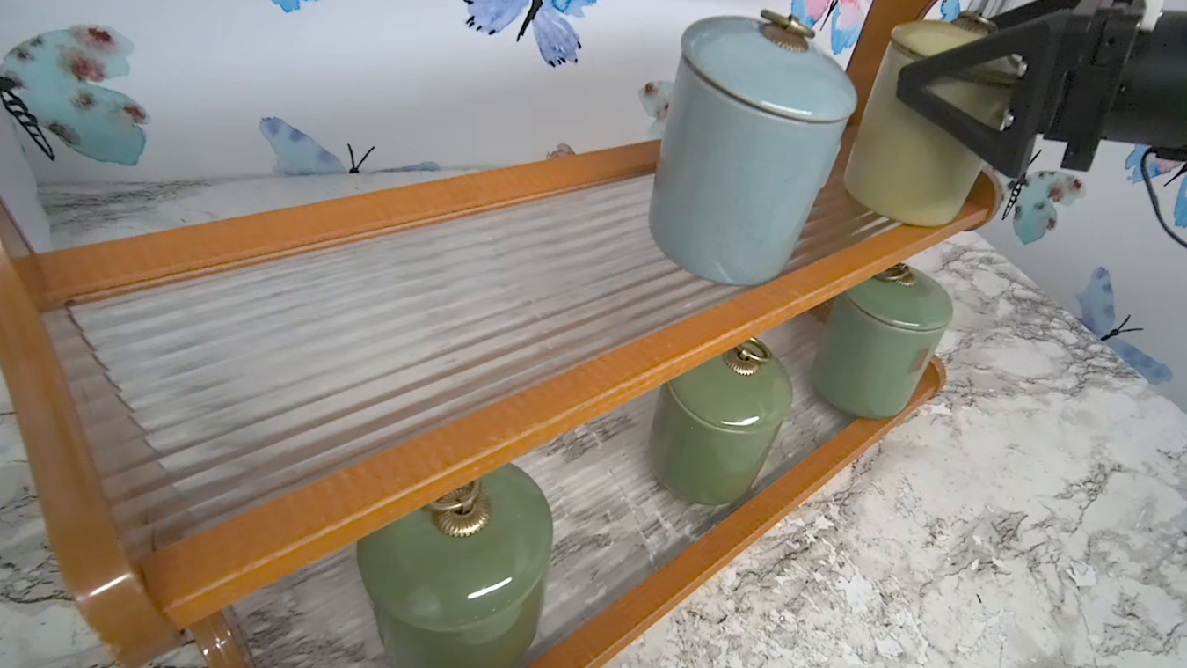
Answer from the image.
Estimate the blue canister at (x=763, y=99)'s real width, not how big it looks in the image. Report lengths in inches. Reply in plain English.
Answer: The estimated width of the blue canister at (x=763, y=99) is 2.9 inches.
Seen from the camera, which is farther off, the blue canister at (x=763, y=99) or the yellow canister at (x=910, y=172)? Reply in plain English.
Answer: Of the blue canister at (x=763, y=99) and the yellow canister at (x=910, y=172), the one farther from the camera is the yellow canister.
